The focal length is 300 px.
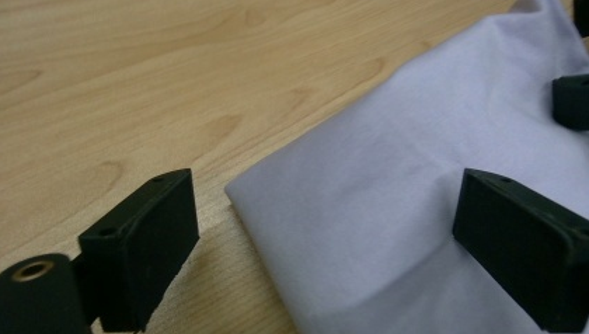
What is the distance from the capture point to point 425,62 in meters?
0.128

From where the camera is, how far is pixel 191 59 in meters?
0.148

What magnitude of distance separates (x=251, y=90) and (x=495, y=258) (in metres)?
0.114

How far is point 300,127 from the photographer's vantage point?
136 millimetres

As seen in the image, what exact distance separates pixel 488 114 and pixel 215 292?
124 mm

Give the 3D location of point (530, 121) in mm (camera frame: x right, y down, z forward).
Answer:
(95, -18, 122)

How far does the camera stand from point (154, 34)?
0.505ft

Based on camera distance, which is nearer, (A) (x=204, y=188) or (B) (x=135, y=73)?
(A) (x=204, y=188)

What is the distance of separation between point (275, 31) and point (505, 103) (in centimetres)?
11.6

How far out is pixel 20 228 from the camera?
4.07 inches

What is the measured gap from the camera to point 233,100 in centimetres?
13.9

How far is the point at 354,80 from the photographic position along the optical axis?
0.501 ft

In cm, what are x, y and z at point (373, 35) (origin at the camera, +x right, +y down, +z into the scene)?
(4.5, -7.4, 17.1)

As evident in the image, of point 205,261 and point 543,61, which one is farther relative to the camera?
point 543,61

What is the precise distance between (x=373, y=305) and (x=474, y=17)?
0.191m

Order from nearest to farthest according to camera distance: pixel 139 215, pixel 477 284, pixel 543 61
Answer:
pixel 139 215, pixel 477 284, pixel 543 61

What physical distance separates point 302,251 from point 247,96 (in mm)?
82

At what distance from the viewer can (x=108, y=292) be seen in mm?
61

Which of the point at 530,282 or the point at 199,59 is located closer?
the point at 530,282

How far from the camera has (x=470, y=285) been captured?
89 millimetres

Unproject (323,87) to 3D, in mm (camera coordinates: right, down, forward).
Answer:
(14, -39, 148)

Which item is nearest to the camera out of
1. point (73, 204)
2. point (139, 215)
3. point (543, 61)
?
point (139, 215)

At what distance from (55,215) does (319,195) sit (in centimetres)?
9.4
